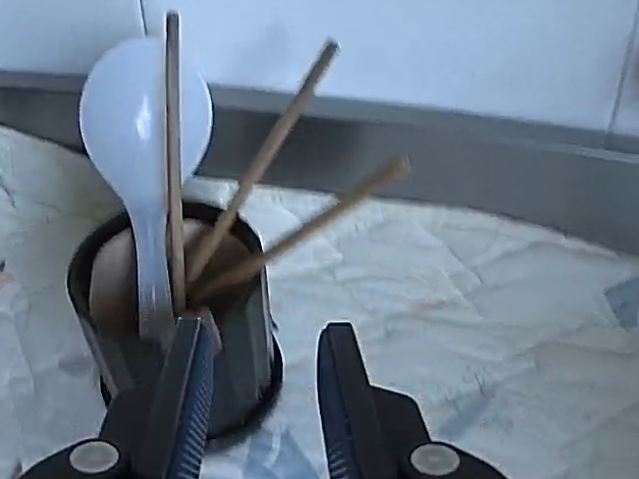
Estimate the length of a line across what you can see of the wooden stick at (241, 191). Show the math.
Actual span ≈ 15.2 cm
Edges: (186, 276), (337, 44)
Span in pixels = √((337 - 186)² + (276 - 44)²) = 277 px
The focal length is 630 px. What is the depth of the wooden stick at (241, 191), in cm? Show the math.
Depth = focal length × actual span / span in pixels = 630 × 15.2 / 277 = 34.6 cm
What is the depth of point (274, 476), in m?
0.328
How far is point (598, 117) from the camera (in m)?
0.376
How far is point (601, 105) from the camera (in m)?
0.371
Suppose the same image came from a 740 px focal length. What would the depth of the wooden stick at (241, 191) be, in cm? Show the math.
Depth = focal length × actual span / span in pixels = 740 × 15.2 / 277 = 40.6 cm
